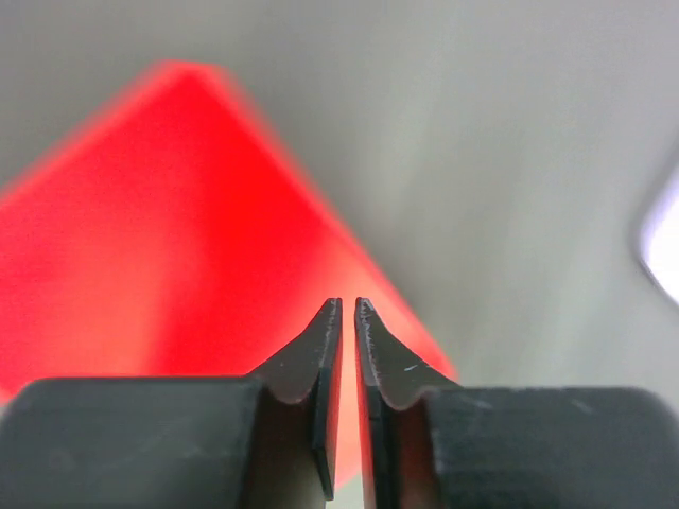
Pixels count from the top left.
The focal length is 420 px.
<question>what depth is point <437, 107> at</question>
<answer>312 millimeters</answer>
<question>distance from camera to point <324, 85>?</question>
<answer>294 millimeters</answer>
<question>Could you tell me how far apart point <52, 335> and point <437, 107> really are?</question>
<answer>291 millimeters</answer>
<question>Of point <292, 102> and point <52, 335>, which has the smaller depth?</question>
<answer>point <52, 335></answer>
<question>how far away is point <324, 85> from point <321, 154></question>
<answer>48 millimeters</answer>
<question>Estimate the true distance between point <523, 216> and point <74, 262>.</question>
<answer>317 millimeters</answer>
